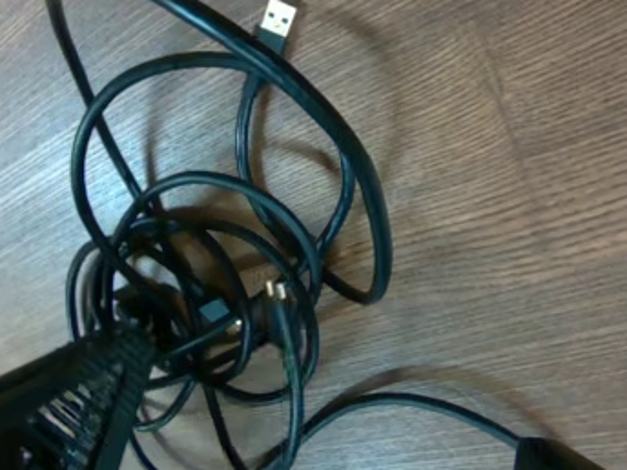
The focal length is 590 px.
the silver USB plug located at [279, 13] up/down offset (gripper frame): Up 0.058 m
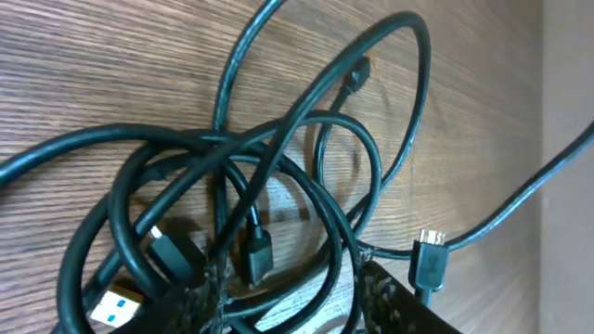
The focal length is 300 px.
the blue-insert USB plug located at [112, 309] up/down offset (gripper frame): Down 0.016 m
